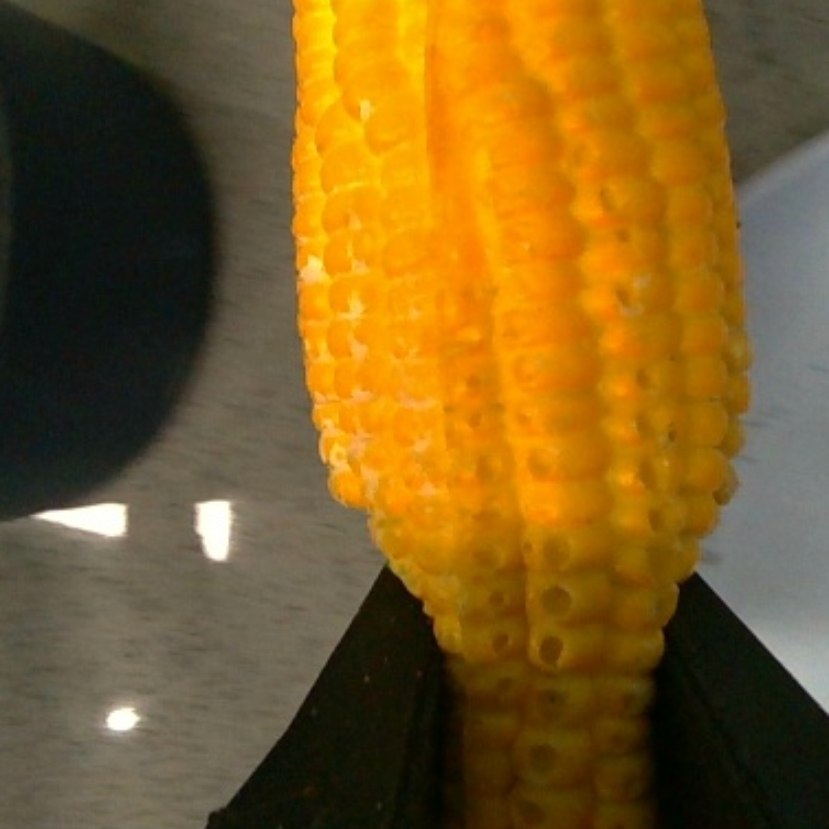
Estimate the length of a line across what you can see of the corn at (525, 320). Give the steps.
Real size ≈ 4.1 cm
Edges: (302, 335), (741, 306)
Size in pixels = sqrt((741 - 302)^2 + (335 - 306)^2) = 440 px
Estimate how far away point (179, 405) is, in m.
0.281
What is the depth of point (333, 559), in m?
0.258
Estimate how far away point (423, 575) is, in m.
0.076
